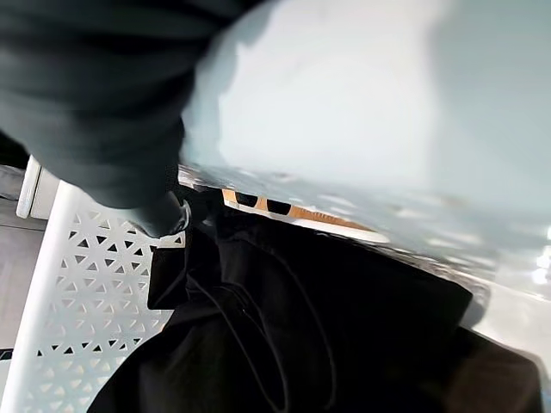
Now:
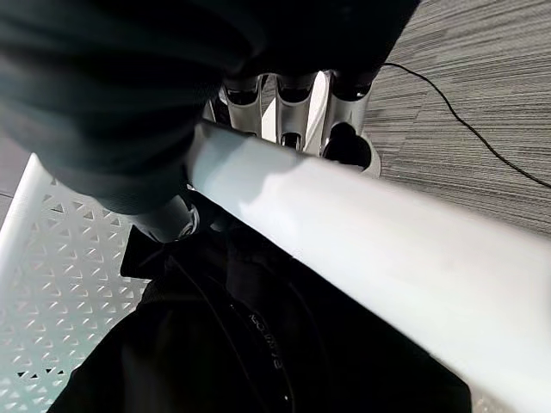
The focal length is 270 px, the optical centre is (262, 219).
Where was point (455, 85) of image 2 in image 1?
out of view
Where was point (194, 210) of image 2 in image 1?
on the gripper
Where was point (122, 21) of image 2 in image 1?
on the gripper
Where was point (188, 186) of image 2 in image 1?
on the gripper
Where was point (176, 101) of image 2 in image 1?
on the gripper
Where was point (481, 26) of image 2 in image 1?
out of view
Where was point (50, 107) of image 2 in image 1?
on the gripper
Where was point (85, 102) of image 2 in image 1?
on the gripper
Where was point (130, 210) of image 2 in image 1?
on the gripper
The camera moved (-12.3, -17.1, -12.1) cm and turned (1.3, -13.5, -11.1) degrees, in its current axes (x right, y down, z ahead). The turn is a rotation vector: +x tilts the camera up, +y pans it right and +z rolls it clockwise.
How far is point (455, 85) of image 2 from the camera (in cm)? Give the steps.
Same point in image 1: out of view, so can't triangulate
Estimated depth ~ 80.7 cm
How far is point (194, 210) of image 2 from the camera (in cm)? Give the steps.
Same point in image 1: it moves with the camera, so can't triangulate
Estimated depth ~ 9.9 cm
